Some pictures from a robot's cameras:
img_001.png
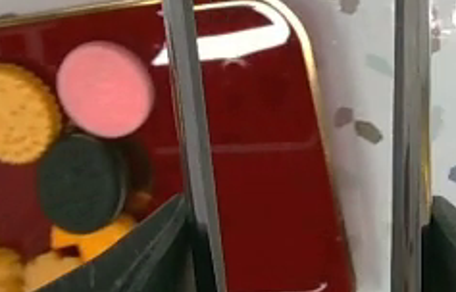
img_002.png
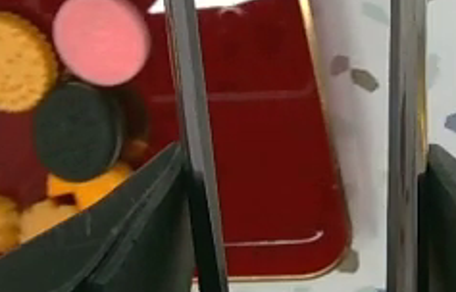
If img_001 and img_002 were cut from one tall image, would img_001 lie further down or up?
up
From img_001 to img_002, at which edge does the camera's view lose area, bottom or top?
top
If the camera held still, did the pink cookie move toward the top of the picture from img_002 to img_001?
no
